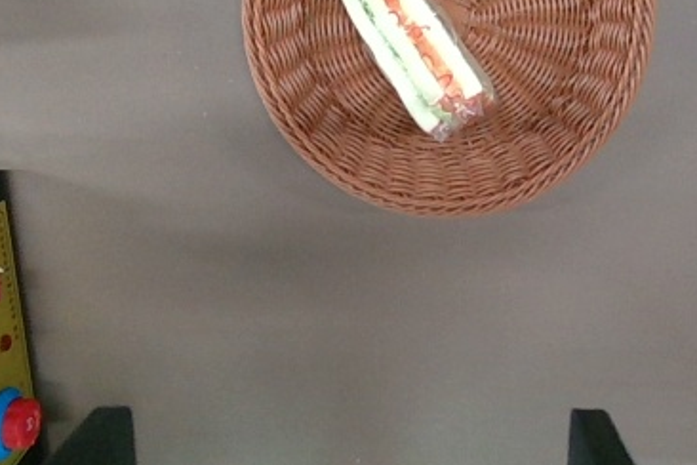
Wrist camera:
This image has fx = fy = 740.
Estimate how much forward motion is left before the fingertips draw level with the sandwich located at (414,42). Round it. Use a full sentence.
The forward distance from the fingertips along the approach axis to the sandwich located at (414,42) is 14 in.
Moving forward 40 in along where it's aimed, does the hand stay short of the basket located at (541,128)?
No.
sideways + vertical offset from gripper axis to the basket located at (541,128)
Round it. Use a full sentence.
Depth aside, aligning with the basket located at (541,128) needs a move of 5 in to the right and 1 in up.
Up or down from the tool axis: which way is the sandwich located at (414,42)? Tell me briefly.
It's up in the gripper's frame.
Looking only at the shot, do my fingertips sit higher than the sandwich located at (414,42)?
No.
